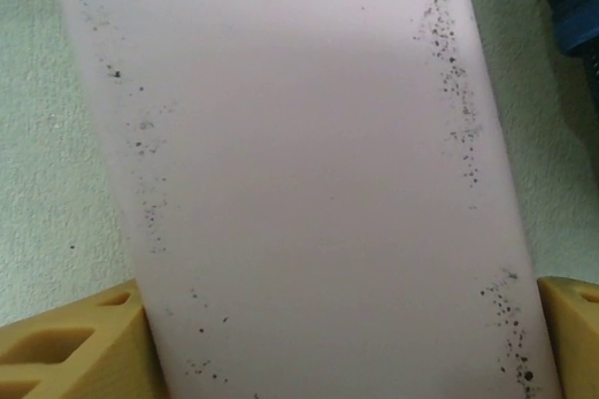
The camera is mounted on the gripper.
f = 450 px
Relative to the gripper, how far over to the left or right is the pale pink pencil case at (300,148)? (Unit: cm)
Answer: Left by 1.0 centimeters
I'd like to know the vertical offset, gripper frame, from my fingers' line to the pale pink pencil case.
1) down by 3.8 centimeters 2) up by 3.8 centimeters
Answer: 2)
